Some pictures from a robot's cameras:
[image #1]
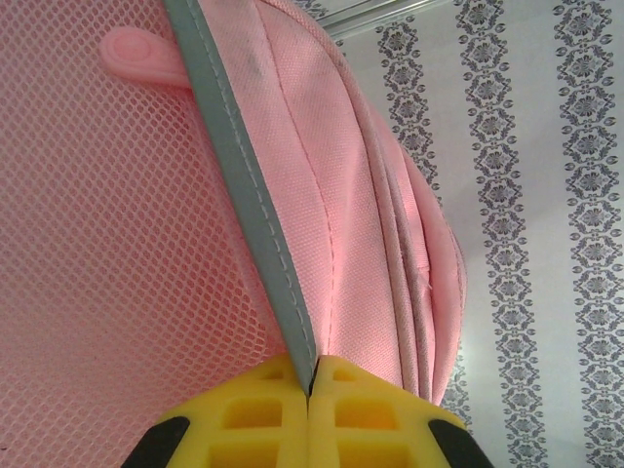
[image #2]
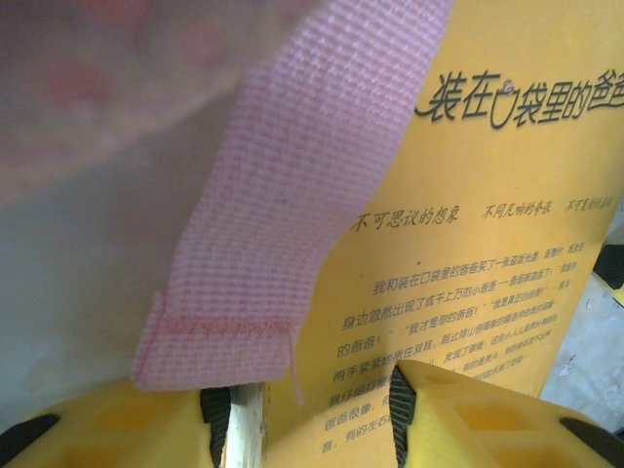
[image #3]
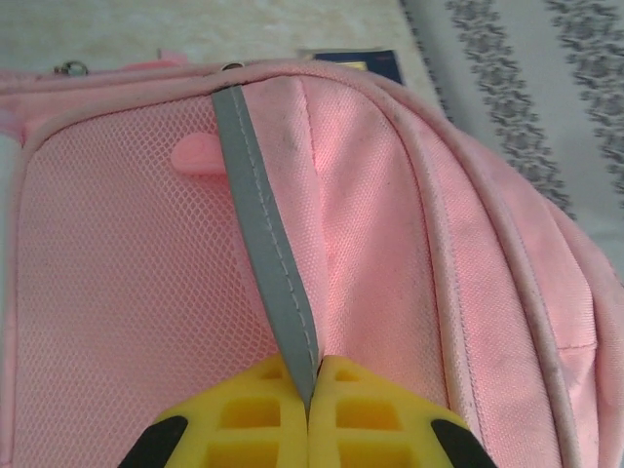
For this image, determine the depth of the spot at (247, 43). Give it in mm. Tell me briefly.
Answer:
Close to 432 millimetres.
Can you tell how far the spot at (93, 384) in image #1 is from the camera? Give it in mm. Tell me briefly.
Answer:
The depth is 95 millimetres.
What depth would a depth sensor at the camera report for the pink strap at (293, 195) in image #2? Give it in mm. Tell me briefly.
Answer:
Around 64 millimetres.
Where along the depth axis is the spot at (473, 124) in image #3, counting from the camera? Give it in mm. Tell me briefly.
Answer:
Looks like 707 millimetres.
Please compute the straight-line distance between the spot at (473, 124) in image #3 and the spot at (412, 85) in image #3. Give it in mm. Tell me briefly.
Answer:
I get 167 millimetres.
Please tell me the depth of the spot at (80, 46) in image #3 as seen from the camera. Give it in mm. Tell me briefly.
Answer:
About 324 millimetres from the camera.
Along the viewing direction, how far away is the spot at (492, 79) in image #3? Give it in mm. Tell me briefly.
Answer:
About 658 millimetres from the camera.
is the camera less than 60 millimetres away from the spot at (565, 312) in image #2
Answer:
No.
